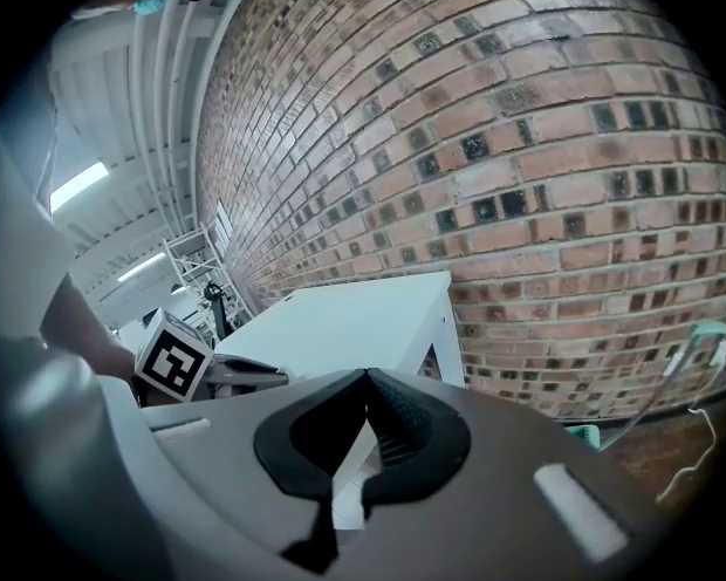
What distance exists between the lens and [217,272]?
233.7 centimetres

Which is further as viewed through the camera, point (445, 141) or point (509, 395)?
point (509, 395)

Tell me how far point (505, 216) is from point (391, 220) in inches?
10.00

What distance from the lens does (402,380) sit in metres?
0.090

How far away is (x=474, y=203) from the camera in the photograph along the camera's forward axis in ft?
0.938

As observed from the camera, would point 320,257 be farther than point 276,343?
Yes

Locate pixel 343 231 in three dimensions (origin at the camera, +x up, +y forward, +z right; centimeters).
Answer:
(18.5, 53.2, -6.1)

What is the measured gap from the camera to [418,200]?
0.352m

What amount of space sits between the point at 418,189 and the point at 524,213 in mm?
217

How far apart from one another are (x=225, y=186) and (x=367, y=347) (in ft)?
4.652

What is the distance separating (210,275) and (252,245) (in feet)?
7.258

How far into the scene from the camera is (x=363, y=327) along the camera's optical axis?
0.330 meters

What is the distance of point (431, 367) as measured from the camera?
619mm

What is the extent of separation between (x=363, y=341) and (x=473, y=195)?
34.2 centimetres

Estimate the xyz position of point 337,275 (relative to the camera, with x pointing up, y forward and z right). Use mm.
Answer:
(56, 668, -96)

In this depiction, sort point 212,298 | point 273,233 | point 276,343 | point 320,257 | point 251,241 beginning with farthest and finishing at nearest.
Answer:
point 212,298
point 251,241
point 273,233
point 320,257
point 276,343

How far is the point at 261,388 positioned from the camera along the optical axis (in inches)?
7.97

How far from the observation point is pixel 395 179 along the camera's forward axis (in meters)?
0.355

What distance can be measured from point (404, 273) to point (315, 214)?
361 mm

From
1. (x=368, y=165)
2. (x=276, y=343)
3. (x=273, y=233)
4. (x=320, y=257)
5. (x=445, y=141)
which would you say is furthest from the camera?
(x=273, y=233)

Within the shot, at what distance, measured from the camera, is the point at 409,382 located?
87mm

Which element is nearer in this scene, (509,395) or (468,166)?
(468,166)

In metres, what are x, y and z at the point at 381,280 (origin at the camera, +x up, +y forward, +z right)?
(0.029, 0.518, 0.054)
